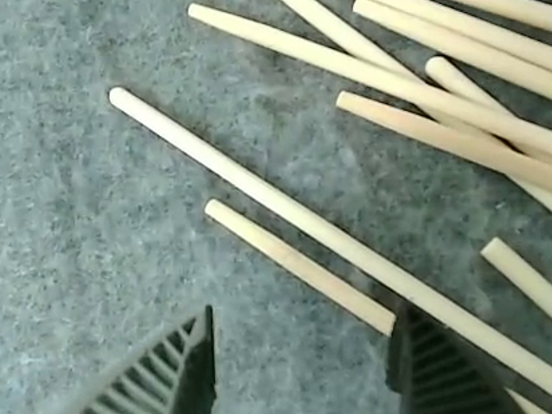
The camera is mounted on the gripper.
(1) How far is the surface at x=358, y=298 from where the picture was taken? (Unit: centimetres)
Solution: 15.7 centimetres
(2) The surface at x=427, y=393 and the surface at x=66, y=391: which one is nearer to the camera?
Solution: the surface at x=427, y=393
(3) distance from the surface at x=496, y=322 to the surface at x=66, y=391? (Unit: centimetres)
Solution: 12.0 centimetres
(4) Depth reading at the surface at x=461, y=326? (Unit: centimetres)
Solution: 15.0 centimetres
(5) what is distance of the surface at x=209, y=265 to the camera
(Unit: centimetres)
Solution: 16.8 centimetres
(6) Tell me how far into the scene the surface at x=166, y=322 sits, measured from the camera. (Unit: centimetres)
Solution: 16.9 centimetres
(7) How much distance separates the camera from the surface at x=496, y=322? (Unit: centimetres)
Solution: 15.1 centimetres
